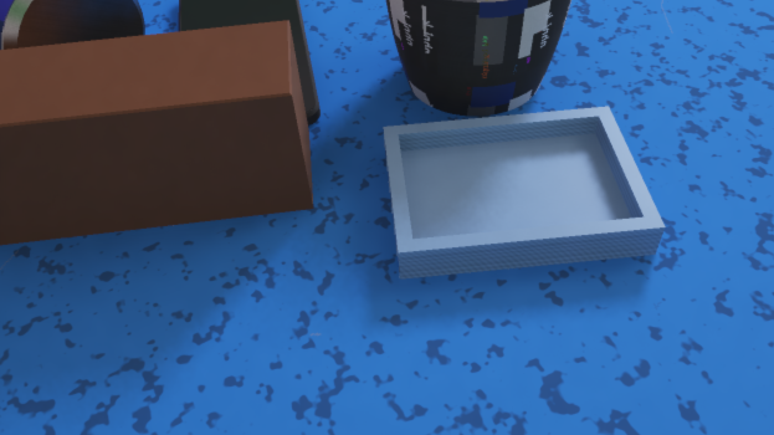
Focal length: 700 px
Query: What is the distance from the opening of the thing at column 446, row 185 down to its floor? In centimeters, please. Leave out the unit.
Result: 1
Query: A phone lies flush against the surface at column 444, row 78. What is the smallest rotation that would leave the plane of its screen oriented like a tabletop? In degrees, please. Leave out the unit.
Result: 79
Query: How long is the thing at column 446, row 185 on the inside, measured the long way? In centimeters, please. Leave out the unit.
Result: 9
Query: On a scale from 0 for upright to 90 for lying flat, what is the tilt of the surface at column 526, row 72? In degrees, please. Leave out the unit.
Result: 11
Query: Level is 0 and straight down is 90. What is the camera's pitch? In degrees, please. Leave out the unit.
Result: 46
